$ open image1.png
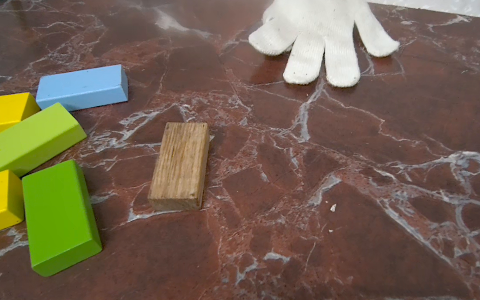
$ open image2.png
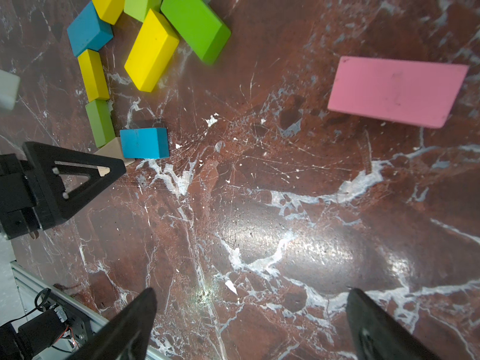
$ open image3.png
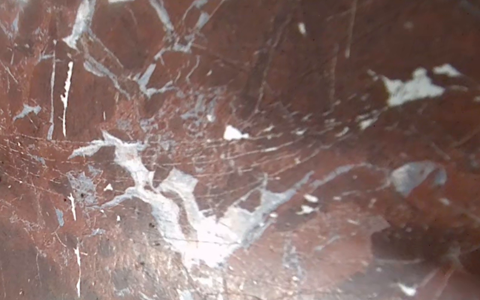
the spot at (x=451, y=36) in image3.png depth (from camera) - 0.131m
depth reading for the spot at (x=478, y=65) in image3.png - 0.131m
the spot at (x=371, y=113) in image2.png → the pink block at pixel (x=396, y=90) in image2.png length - 0.016m
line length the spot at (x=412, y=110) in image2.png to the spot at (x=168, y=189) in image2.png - 0.225m
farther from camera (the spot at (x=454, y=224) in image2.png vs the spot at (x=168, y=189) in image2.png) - The spot at (x=168, y=189) in image2.png
